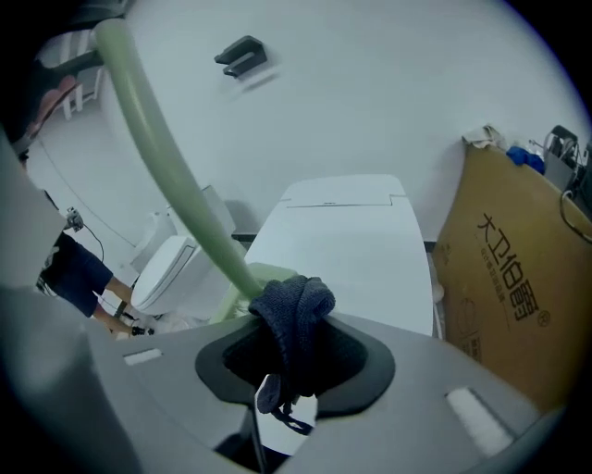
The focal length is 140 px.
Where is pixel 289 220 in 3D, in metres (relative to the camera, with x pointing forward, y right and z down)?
(0.384, -0.017, -0.057)

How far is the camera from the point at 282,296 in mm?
89

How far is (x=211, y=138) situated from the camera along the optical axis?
2.013 feet

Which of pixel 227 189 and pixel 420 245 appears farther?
pixel 227 189

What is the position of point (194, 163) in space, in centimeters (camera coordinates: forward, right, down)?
(78.2, -71.6, -55.2)

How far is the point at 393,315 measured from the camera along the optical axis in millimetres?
159

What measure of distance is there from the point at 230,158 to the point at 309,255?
75.7 centimetres

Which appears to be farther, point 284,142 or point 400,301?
point 284,142

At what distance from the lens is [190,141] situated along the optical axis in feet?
2.15

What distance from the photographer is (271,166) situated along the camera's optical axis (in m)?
0.65

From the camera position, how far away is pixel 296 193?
1.576 ft

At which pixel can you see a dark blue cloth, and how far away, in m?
[289,311], 0.083 m

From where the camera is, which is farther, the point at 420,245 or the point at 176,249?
the point at 176,249

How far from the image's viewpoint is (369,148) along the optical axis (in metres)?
0.45

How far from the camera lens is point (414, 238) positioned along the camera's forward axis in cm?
22.6

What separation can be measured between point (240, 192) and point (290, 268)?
76.7cm

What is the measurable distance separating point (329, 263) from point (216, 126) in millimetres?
861

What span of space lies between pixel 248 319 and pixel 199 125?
1009 millimetres
